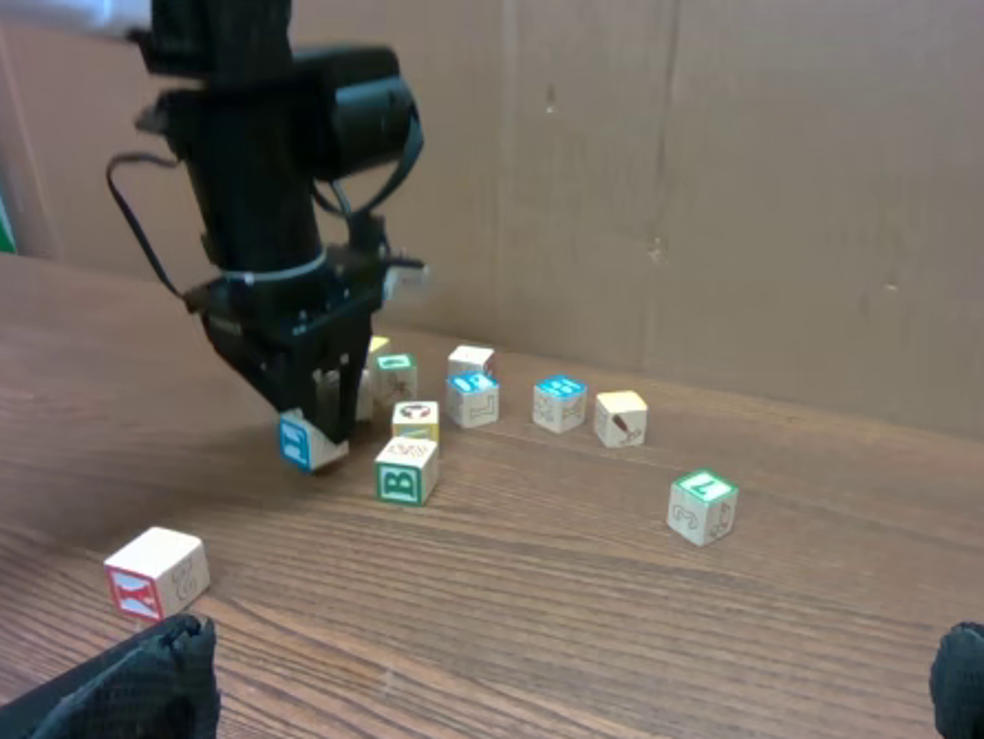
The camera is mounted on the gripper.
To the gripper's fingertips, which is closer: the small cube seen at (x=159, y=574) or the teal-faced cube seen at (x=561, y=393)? The small cube
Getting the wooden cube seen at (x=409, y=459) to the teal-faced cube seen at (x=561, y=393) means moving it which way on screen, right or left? Right
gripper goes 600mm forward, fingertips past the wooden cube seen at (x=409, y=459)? Yes
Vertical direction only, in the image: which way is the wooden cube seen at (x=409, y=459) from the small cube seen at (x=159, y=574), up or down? Up
